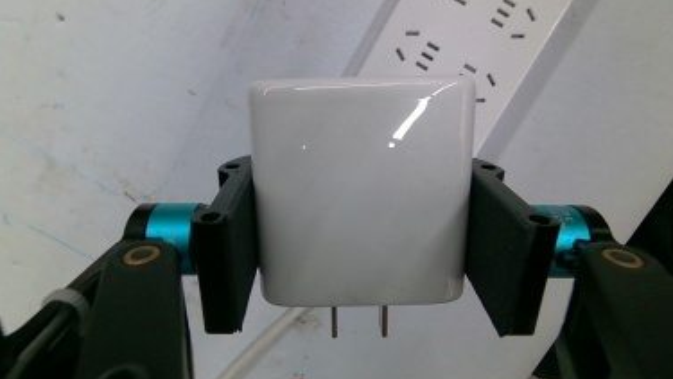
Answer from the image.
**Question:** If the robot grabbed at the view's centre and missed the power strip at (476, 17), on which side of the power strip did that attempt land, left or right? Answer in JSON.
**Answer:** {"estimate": "left"}

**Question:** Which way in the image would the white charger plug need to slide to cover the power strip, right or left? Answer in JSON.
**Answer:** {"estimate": "right"}

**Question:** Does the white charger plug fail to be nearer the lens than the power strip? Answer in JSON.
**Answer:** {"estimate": "no"}

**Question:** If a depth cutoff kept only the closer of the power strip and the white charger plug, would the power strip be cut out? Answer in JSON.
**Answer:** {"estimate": "yes"}

